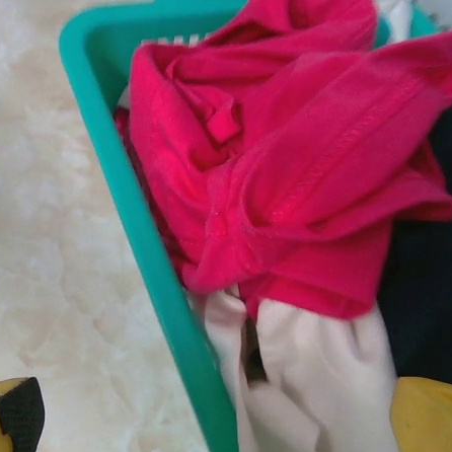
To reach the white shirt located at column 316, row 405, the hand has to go right.
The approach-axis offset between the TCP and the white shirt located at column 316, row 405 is 3 centimetres.
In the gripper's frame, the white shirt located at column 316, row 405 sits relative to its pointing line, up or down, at 3 centimetres down.
